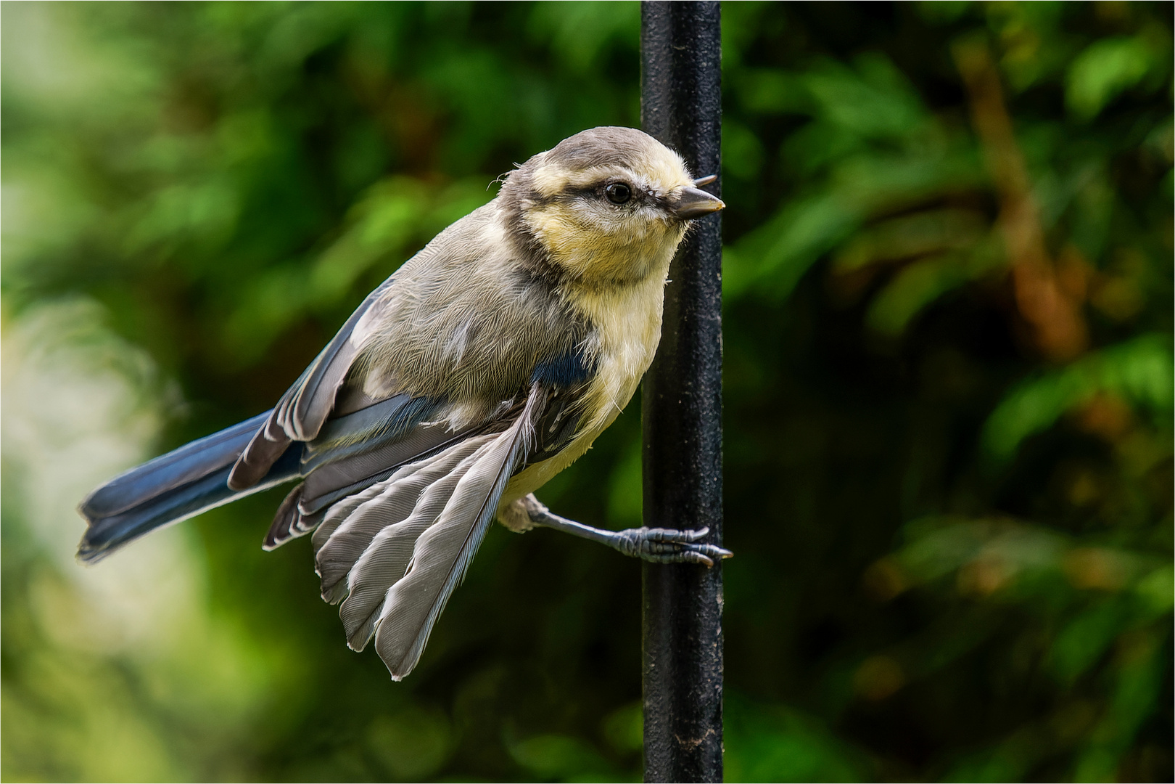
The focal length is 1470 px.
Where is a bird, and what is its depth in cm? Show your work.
Position in the image: (454, 395)
Endpoints: (83, 560), (712, 178)
Size in the image = √((712 - 83)² + (560 - 178)²) = 736 px
Real size ≈ 11.0 cm
Depth = focal length × real size / size in the image = 1470 × 11.0 / 736 = 22.0 cm
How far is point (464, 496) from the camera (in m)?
0.192
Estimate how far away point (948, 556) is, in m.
0.295
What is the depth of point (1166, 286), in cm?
29.2
